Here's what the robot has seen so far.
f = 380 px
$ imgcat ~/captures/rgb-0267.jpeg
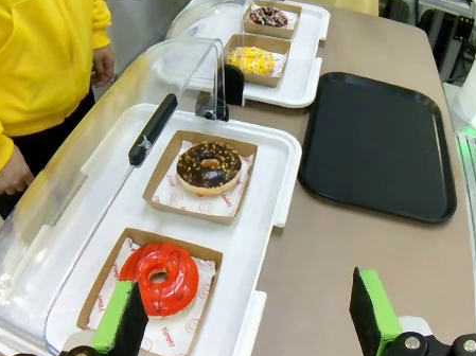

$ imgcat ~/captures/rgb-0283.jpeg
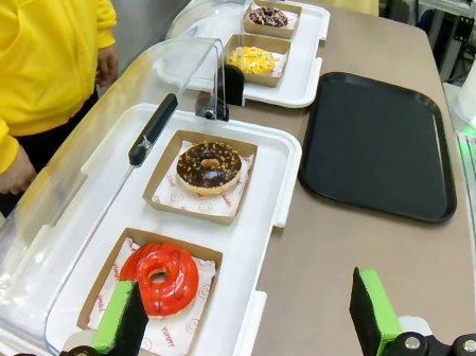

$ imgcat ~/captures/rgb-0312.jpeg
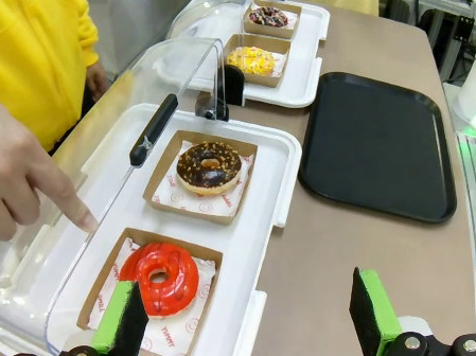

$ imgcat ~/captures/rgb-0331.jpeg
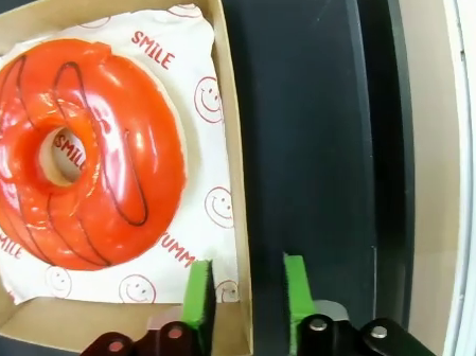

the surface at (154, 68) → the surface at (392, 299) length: 150 mm
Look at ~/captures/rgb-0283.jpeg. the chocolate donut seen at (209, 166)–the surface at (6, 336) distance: 358 mm
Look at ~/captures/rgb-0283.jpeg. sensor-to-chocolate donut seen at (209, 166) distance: 548 mm
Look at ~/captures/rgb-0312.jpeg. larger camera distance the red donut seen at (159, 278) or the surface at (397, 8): The surface at (397, 8)
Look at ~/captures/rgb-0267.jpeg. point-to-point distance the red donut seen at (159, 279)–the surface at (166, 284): 24 mm
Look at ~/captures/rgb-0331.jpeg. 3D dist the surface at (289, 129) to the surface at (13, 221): 124 mm
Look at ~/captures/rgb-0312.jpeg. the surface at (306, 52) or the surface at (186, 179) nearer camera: The surface at (186, 179)
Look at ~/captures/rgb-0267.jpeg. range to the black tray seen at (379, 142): 643 mm
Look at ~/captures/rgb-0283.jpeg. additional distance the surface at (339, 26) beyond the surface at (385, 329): 836 mm
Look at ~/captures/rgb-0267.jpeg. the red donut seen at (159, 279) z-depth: 437 mm
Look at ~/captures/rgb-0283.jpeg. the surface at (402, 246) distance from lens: 506 mm
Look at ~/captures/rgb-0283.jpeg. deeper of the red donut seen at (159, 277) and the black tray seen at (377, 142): The black tray
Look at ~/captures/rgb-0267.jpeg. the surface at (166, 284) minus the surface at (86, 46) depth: -206 mm
